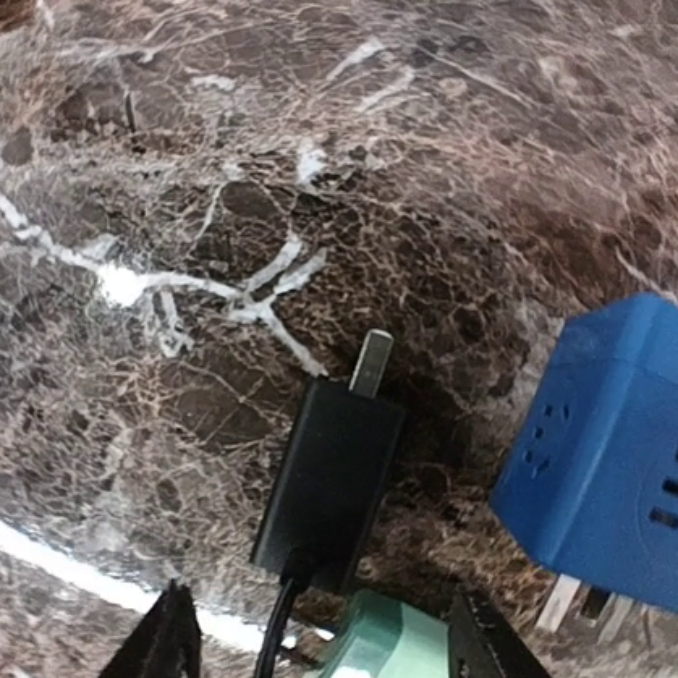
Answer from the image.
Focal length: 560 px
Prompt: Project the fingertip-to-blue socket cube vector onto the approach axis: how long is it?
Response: 1.2 centimetres

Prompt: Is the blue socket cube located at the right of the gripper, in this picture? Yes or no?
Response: yes

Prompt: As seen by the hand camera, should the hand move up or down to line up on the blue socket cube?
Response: up

